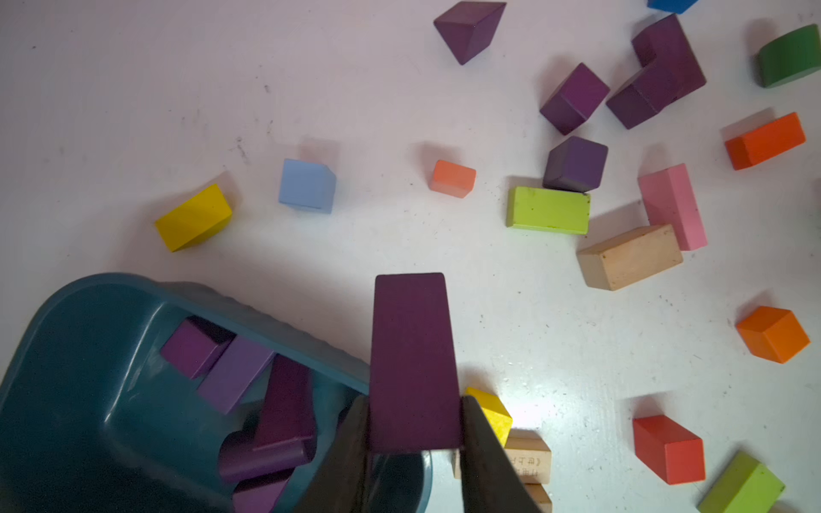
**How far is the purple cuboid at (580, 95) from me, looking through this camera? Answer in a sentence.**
The range from the camera to the purple cuboid at (580, 95) is 8.3 inches.

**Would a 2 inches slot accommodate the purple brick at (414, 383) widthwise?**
Yep.

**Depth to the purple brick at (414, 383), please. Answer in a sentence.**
The purple brick at (414, 383) has a depth from the camera of 3.7 inches.

